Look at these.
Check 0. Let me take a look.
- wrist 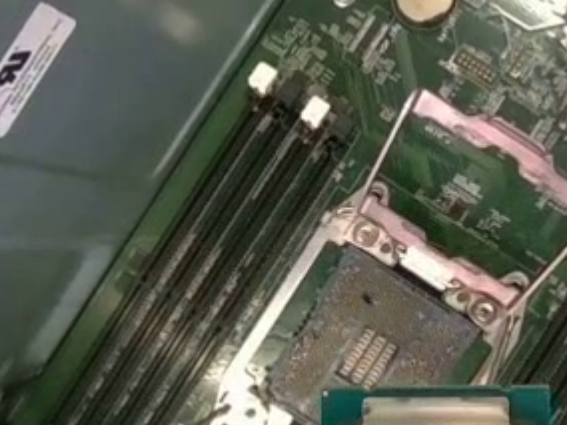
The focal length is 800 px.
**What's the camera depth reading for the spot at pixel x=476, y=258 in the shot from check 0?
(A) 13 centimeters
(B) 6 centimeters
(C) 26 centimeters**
(C) 26 centimeters

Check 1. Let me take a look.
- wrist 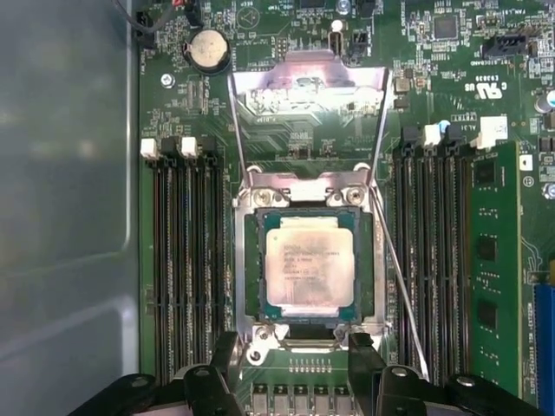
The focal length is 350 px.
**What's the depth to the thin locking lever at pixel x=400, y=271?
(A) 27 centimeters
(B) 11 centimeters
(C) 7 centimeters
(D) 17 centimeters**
(D) 17 centimeters

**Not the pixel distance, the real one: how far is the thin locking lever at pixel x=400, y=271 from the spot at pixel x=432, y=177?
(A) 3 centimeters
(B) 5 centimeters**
(B) 5 centimeters

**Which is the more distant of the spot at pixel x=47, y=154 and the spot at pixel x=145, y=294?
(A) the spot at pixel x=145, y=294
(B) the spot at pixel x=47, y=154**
(A) the spot at pixel x=145, y=294

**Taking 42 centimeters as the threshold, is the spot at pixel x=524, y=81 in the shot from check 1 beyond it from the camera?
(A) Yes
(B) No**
(B) No

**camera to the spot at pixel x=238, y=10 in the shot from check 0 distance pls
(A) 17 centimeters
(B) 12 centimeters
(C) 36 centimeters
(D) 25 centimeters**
(D) 25 centimeters

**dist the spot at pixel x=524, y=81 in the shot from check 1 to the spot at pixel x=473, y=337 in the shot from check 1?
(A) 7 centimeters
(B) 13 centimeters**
(B) 13 centimeters

